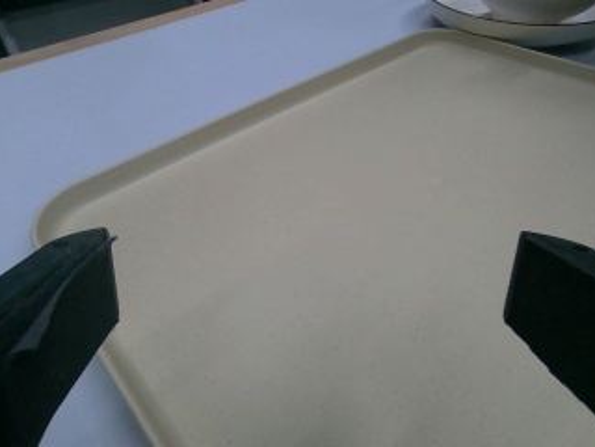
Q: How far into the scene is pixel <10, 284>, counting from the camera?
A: 6.2cm from the camera.
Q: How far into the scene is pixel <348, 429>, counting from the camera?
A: 14.3cm from the camera.
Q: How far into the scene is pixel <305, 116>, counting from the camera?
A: 28.8cm from the camera.
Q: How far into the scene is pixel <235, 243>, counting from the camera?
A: 20.3cm from the camera.
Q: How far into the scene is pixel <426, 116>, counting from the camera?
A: 29.2cm from the camera.
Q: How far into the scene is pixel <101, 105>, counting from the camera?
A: 30.1cm from the camera.
